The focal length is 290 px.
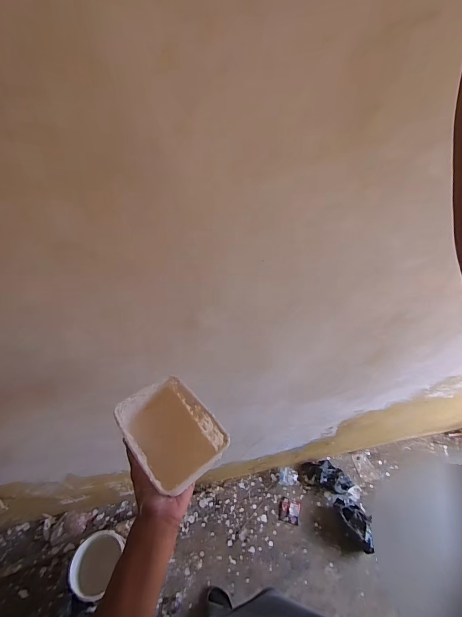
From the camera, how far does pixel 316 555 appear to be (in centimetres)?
119.9

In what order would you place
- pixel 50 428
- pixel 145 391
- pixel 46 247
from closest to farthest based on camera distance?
1. pixel 46 247
2. pixel 145 391
3. pixel 50 428

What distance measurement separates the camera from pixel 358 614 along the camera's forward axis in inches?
43.66

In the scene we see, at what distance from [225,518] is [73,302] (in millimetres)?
1207

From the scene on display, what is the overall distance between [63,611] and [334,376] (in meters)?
1.235

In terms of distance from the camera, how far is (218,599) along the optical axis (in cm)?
104.1

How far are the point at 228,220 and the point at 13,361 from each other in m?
0.463

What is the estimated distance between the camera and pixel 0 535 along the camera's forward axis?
109.2cm

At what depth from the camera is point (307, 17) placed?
28.0 cm

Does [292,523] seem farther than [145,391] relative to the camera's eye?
Yes

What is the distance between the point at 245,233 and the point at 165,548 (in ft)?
1.464

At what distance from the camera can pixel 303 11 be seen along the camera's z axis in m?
0.277

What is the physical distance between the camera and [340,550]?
1207 millimetres

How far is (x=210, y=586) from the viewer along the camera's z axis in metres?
1.089

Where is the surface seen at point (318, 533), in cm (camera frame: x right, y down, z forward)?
(38.3, 97.7, 124.5)

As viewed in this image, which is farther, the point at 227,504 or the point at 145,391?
the point at 227,504

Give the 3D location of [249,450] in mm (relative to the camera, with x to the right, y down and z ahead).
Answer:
(71, 532, 1074)

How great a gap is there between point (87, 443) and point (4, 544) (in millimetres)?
739

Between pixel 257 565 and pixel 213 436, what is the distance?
1076 mm

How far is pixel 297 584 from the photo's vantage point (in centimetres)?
113.1

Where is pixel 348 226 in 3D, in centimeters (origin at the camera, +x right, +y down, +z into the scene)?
(18.1, -12.7, 44.2)

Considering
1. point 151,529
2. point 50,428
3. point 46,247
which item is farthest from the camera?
point 50,428
